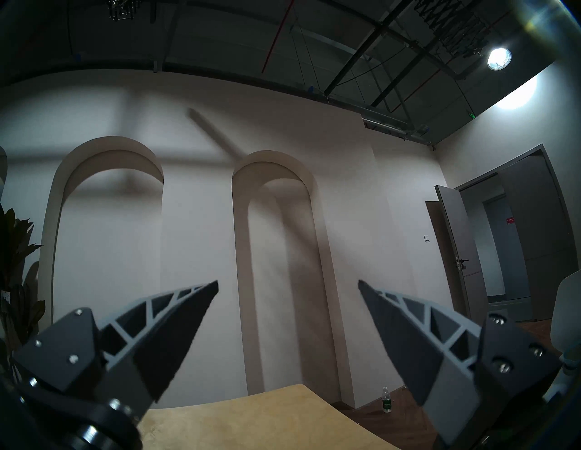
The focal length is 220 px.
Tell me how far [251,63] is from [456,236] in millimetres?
4141

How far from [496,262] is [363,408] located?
15.348 feet

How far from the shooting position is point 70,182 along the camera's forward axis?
4.605ft

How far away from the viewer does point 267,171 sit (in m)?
2.11

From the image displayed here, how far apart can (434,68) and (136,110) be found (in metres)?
5.18

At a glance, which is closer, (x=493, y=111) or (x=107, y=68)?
(x=107, y=68)

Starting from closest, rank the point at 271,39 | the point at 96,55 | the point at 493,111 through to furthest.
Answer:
the point at 96,55 < the point at 493,111 < the point at 271,39

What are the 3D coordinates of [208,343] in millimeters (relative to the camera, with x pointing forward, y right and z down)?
(1310, -496, 734)

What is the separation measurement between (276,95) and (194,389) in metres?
2.64

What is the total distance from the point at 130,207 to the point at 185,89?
1.17 meters

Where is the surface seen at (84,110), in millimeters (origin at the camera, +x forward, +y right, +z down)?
(1408, -1626, -920)

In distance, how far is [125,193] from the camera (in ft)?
5.10

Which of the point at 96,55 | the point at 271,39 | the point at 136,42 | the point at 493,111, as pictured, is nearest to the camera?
the point at 96,55

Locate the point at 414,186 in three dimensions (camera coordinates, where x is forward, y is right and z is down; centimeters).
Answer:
(303.7, 181.3, -56.5)

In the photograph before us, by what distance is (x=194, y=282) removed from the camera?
54.88 inches

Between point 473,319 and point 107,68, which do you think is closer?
point 107,68

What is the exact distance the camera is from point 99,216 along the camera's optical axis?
1437 mm

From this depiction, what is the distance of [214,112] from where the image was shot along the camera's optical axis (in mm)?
1871

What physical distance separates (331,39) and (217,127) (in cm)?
323.4

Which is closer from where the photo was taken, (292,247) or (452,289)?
(292,247)

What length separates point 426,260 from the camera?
2637 mm

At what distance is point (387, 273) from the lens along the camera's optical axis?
2.05 m

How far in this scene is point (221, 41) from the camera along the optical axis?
317.0cm
